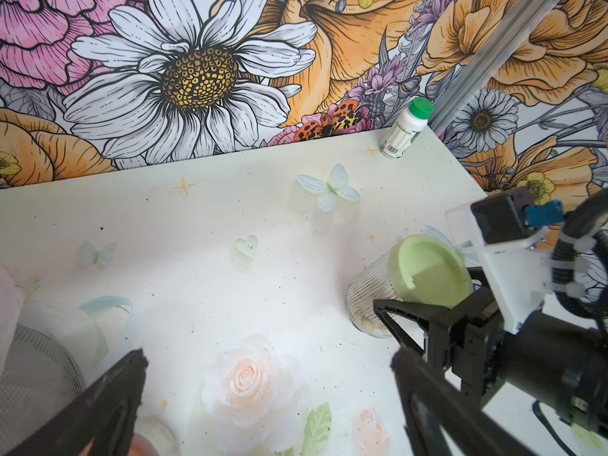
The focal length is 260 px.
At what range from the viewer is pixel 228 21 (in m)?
0.287

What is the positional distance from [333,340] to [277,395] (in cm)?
9.3

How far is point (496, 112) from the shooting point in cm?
58.0

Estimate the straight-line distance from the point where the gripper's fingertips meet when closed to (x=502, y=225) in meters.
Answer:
0.195

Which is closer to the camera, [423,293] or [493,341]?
[493,341]

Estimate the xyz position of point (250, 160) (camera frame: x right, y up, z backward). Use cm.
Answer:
(-9.8, 11.4, -44.6)

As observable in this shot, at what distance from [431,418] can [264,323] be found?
0.262 m

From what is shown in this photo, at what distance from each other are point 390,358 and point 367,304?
96mm

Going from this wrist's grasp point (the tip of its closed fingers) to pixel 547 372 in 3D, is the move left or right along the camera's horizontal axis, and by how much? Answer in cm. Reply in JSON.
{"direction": "right", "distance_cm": 17.2}

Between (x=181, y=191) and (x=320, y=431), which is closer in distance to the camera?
(x=320, y=431)

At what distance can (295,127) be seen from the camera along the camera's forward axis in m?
0.486

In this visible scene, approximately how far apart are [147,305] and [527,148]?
0.716 metres

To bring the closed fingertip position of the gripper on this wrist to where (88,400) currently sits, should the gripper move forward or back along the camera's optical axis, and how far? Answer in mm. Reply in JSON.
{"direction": "back", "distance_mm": 33}

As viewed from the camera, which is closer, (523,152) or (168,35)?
(168,35)

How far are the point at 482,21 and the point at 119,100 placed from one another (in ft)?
2.012

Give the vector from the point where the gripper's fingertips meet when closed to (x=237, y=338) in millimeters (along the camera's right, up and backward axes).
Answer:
(-71, -79, -213)

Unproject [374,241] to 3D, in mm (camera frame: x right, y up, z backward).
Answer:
(114, -20, -444)

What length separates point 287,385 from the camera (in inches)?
11.94

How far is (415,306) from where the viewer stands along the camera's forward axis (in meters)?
0.250

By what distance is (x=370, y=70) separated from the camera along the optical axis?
0.455 metres

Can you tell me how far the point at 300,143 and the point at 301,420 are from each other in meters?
0.416

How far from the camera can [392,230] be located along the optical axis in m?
0.466

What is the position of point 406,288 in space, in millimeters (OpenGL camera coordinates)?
(95, -54, -258)

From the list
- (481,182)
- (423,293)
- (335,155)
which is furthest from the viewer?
(481,182)

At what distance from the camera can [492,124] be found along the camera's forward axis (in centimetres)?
59.2

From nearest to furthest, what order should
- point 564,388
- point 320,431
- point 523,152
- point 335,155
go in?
point 564,388, point 320,431, point 335,155, point 523,152

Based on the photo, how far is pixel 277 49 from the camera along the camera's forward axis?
13.52 inches
